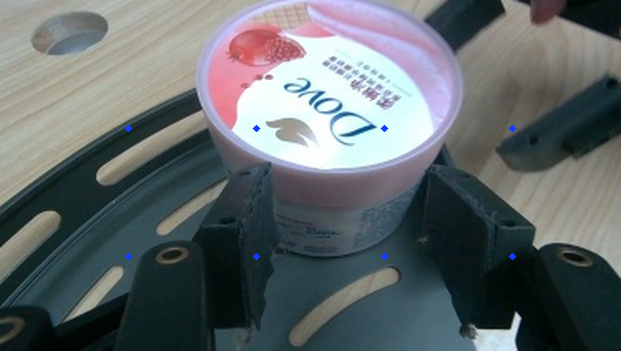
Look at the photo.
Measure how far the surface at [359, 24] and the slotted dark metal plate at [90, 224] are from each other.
Estimated: 15.0 centimeters.
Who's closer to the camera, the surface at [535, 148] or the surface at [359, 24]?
The surface at [535, 148], it seems.
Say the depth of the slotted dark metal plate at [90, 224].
Its depth is about 16.9 centimeters.
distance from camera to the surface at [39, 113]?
The surface at [39, 113] sits about 21.4 centimeters away.
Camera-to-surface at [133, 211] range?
The depth is 17.6 centimeters.
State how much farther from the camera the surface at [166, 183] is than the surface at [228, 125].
About 6.8 centimeters.
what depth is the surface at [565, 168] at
Its depth is about 19.9 centimeters.
